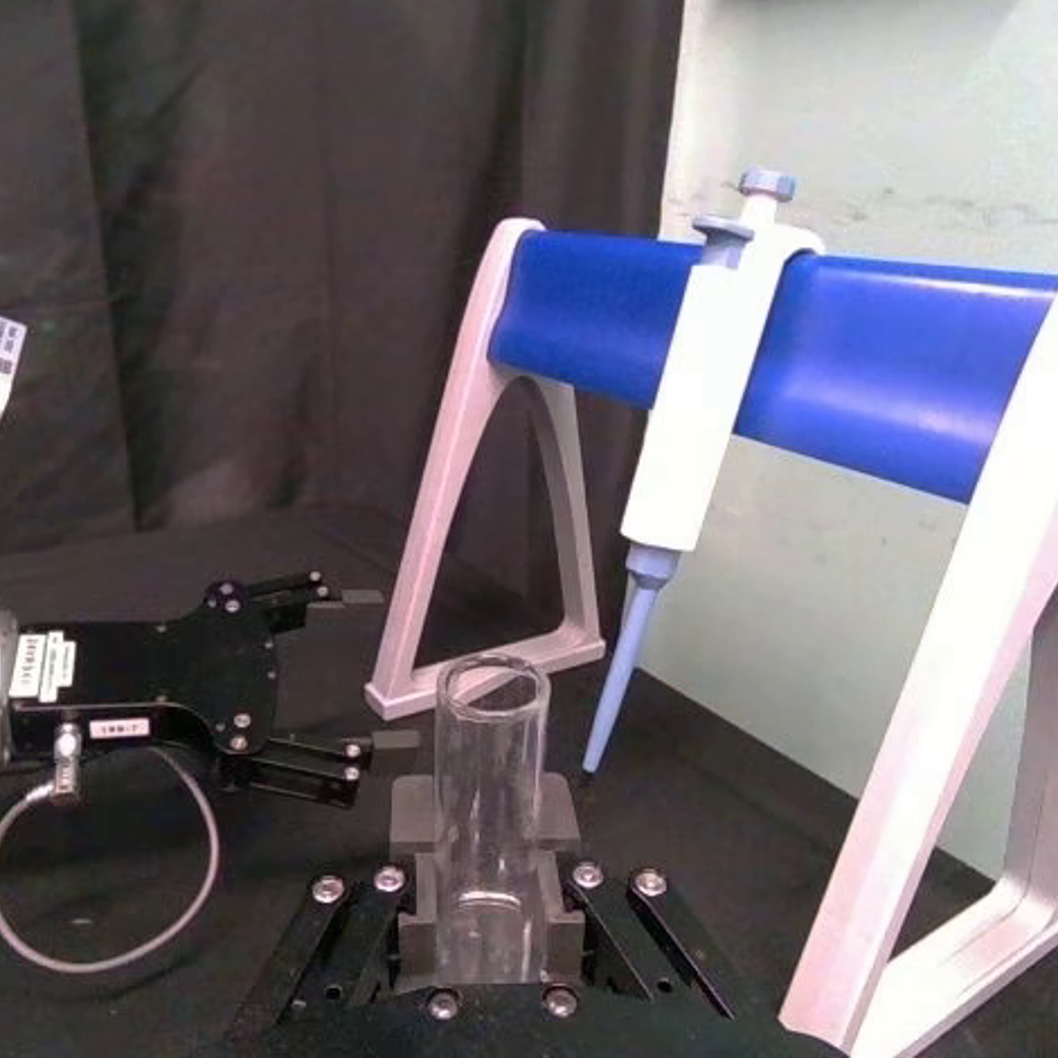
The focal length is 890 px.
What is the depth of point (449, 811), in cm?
14.2
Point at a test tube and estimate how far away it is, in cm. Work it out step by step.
Pixel: (496, 831)
Endpoints: (436, 817), (535, 818)
Span in the image = √((535 − 436)² + (818 − 817)²) = 99 px
Real span ≈ 1.6 cm
Distance from the camera = focal length × real span ÷ span in the image = 890 × 1.6 ÷ 99 = 14.4 cm
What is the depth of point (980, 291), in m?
0.267
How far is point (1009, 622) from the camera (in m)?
0.246
